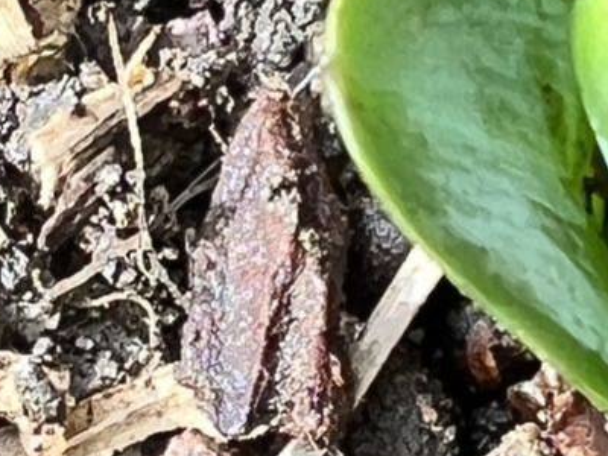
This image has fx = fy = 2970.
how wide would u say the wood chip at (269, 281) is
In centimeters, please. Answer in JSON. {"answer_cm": 1}
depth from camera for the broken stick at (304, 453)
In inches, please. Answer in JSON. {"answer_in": 9}
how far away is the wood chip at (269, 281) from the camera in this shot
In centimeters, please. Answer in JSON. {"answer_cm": 22}
